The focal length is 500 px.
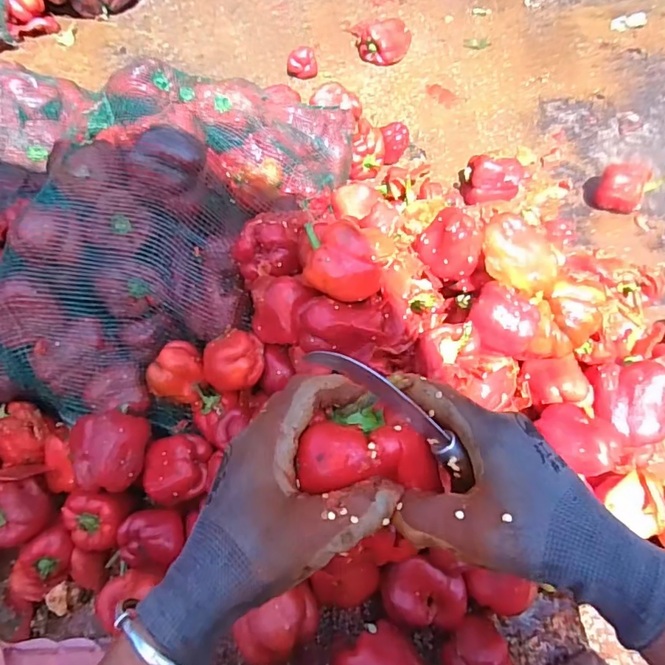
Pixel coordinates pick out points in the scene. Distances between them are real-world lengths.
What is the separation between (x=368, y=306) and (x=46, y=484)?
0.523 m

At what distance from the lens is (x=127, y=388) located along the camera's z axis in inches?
28.25

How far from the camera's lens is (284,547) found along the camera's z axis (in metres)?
0.251

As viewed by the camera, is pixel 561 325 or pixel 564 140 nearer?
pixel 561 325

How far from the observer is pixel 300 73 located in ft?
4.197

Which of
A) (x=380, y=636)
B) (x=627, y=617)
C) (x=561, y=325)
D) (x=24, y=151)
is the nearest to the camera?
(x=627, y=617)

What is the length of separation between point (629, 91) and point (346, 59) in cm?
69.5

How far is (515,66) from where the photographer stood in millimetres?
1265

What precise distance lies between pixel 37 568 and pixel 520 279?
72.6cm

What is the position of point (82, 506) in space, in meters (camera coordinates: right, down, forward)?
(-0.331, 0.230, 0.659)

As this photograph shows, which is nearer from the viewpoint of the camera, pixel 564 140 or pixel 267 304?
pixel 267 304

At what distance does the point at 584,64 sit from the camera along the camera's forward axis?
4.084 ft

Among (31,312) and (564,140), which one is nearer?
(31,312)

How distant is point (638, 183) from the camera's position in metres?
0.929

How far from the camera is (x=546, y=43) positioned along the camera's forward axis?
130.6cm

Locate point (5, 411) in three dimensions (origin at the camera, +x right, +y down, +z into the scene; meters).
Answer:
(-0.495, 0.119, 0.754)

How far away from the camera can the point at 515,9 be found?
1.402m

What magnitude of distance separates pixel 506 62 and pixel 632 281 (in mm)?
761

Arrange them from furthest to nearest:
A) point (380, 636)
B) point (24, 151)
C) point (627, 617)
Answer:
point (24, 151) > point (380, 636) > point (627, 617)

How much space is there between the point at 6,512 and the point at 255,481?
0.557m

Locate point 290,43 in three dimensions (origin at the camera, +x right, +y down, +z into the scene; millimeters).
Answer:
(-117, -812, 1400)

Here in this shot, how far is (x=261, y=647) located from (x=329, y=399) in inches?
16.55

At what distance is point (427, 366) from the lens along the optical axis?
55.5cm
